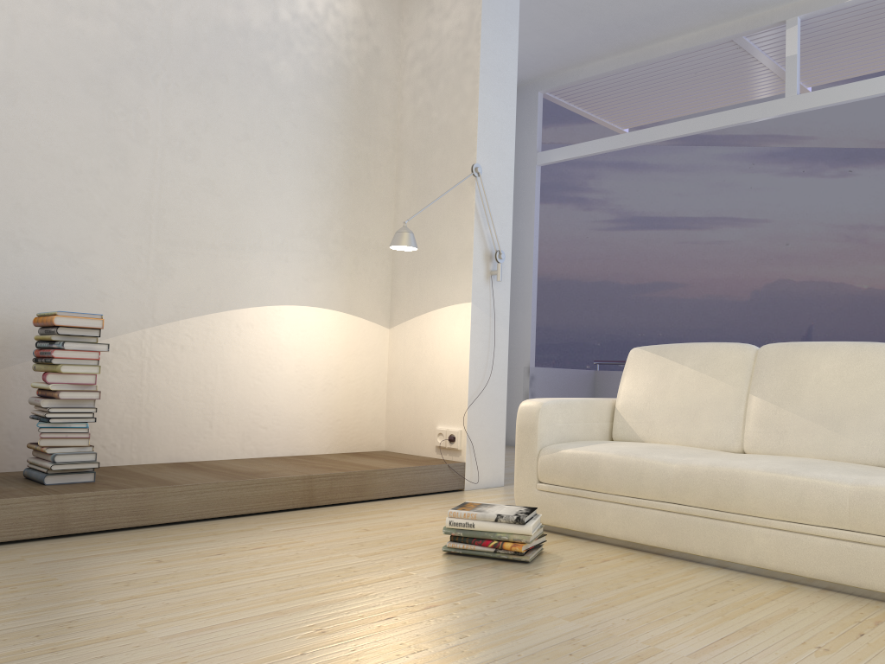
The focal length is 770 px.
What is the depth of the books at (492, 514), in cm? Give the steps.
Opposite edges: (450, 509), (534, 516)
Physical size ≈ 31.9 cm
Size in the image = √((534 - 450)² + (516 - 509)²) = 84 px
Distance from the camera = focal length · physical size / size in the image = 770 · 31.9 / 84 = 292.4 cm
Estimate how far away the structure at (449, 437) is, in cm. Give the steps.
Opposite edges: (436, 438), (462, 438)
Physical size ≈ 15.3 cm
Size in the image = 462 - 436 = 26 px
Distance from the camera = focal length · physical size / size in the image = 770 · 15.3 / 26 = 453.1 cm
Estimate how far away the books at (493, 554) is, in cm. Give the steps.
Opposite edges: (442, 549), (543, 550)
Physical size ≈ 37.9 cm
Size in the image = √((543 - 442)² + (550 - 549)²) = 101 px
Distance from the camera = focal length · physical size / size in the image = 770 · 37.9 / 101 = 288.9 cm
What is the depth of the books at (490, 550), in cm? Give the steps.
Opposite edges: (446, 544), (524, 554)
Physical size ≈ 29.5 cm
Size in the image = √((524 - 446)² + (554 - 544)²) = 79 px
Distance from the camera = focal length · physical size / size in the image = 770 · 29.5 / 79 = 287.5 cm
